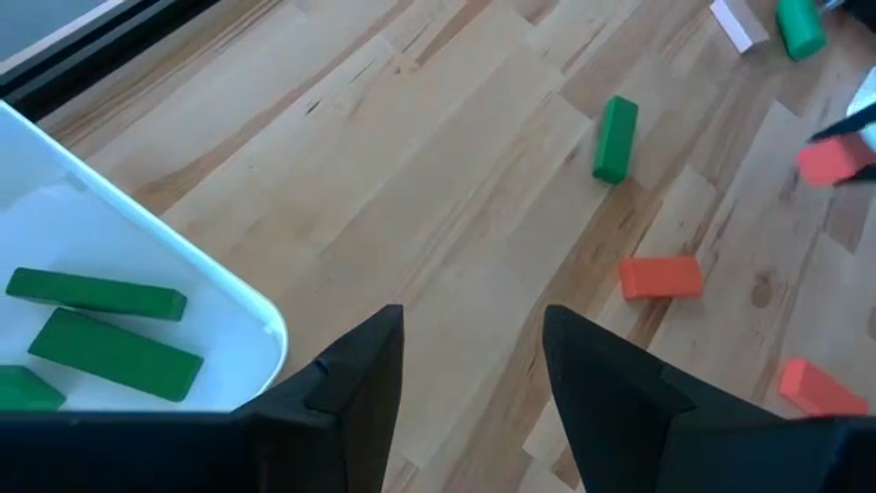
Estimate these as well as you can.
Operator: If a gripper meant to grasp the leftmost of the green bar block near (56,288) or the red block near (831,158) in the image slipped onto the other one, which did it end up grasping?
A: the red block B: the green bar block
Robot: A
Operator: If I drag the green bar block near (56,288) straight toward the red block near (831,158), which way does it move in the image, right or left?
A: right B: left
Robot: A
